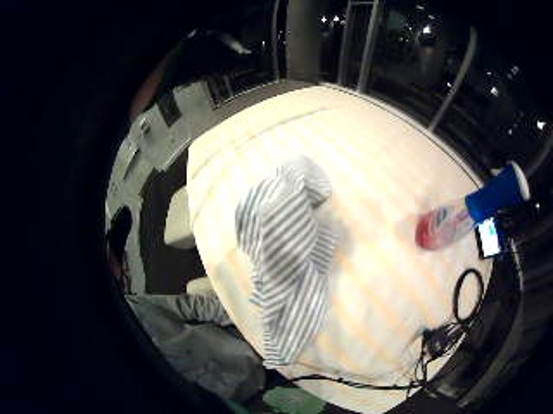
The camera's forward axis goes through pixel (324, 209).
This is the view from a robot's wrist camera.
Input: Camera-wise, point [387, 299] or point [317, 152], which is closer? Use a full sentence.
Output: Between point [387, 299] and point [317, 152], the lens is nearest to point [387, 299].
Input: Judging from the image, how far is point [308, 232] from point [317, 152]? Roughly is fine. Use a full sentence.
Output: Point [317, 152] lies at a distance from point [308, 232] of about 25 centimetres.
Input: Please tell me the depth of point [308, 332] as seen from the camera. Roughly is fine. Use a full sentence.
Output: The picture puts point [308, 332] at a depth of 18 centimetres.
